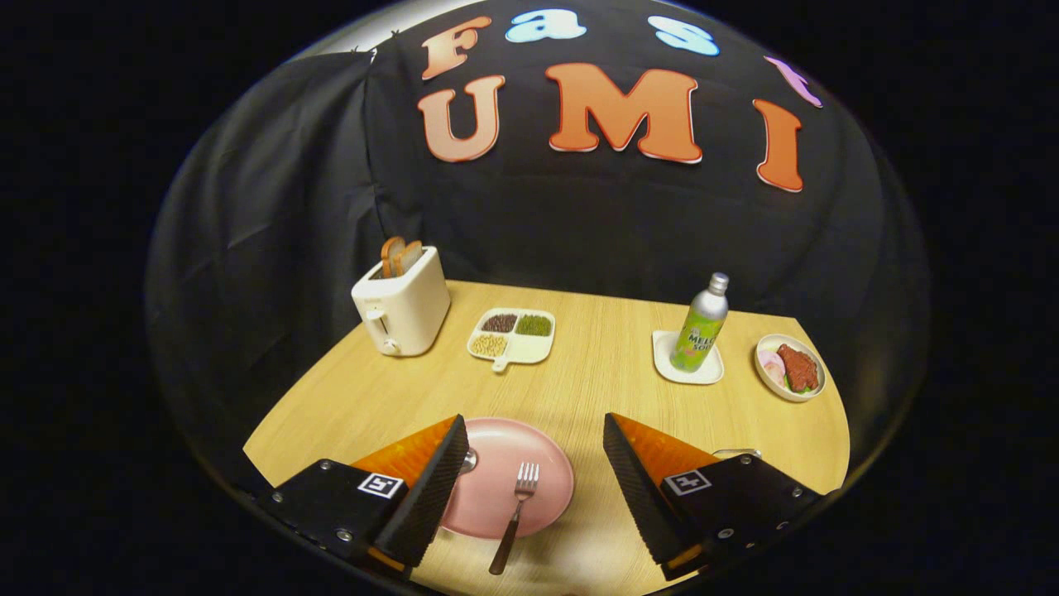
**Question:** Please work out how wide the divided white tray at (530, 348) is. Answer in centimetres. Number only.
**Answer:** 16.6

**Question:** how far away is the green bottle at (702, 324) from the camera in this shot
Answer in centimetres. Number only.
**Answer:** 35.9

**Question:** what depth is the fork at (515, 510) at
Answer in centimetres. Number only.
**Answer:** 23.0

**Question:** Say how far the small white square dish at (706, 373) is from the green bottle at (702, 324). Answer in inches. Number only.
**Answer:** 5.1

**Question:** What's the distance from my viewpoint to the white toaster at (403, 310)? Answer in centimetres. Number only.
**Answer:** 42.2

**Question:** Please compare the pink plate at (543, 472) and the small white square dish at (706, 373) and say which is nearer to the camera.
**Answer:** pink plate

